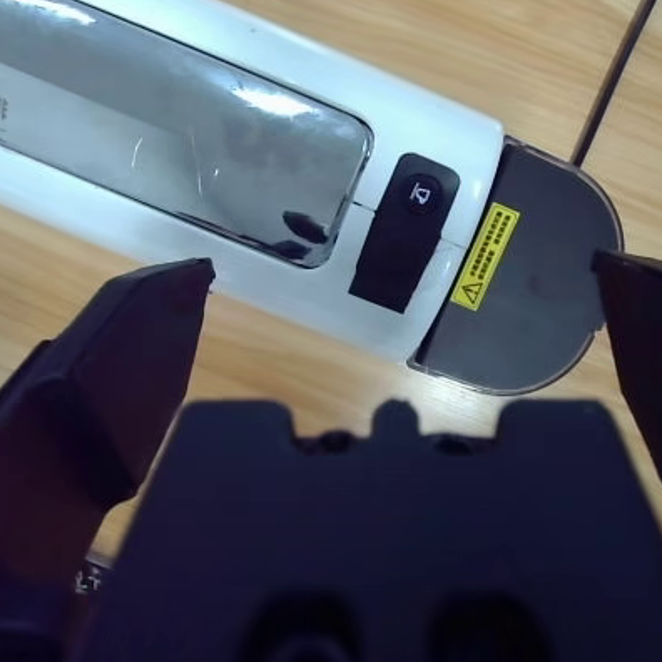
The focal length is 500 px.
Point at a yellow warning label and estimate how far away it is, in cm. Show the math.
Location: (488, 248)
Edges: (463, 305), (506, 207)
Size in the image = sqrt((506 - 463)^2 + (305 - 207)^2) = 107 px
Real size ≈ 4.4 cm
Distance from the camera = focal length * real size / size in the image = 500 * 4.4 / 107 = 20.6 cm
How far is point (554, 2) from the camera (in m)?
0.358
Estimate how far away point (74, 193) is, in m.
0.158
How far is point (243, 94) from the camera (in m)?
0.149
